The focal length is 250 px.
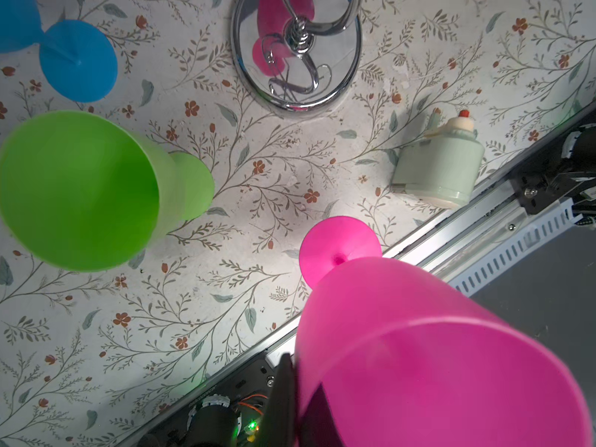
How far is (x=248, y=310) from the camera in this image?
33.1cm

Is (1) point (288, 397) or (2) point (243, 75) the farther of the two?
(2) point (243, 75)

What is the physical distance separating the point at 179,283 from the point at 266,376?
167 millimetres

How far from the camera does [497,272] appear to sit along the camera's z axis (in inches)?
14.59

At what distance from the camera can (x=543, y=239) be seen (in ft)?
1.221

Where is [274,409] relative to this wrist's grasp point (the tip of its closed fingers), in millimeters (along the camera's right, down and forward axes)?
(-4, -5, -27)

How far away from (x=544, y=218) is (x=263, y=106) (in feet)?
1.382

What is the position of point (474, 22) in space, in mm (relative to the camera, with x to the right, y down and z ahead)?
(217, -232, 312)

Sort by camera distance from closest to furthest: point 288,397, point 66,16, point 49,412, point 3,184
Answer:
point 288,397, point 3,184, point 66,16, point 49,412

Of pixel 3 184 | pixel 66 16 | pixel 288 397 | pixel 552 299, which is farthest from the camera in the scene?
pixel 552 299

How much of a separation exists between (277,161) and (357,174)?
0.102 m

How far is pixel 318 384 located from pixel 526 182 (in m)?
0.427

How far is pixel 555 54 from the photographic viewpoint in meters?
0.331

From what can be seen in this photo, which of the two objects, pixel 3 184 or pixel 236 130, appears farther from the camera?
pixel 236 130

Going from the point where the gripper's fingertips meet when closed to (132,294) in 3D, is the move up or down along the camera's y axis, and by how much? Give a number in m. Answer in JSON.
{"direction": "down", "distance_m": 0.032}

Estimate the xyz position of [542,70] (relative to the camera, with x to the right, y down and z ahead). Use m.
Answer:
(0.319, -0.187, 0.332)

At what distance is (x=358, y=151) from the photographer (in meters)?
0.319

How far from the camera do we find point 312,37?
26.9cm

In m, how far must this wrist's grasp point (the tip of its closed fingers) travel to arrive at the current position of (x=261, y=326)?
0.260

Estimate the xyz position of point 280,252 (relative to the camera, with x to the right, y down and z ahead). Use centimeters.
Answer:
(-2.3, 3.5, 32.5)

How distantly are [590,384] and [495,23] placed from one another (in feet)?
1.802

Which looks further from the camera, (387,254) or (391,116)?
(387,254)

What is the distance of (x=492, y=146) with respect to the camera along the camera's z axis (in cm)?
34.0

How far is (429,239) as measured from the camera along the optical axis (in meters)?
0.351

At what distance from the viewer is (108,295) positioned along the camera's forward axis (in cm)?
30.5

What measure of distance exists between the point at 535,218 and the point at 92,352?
62.5 cm

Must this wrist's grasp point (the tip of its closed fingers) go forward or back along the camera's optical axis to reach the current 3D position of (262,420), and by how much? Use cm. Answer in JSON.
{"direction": "back", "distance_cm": 3.0}
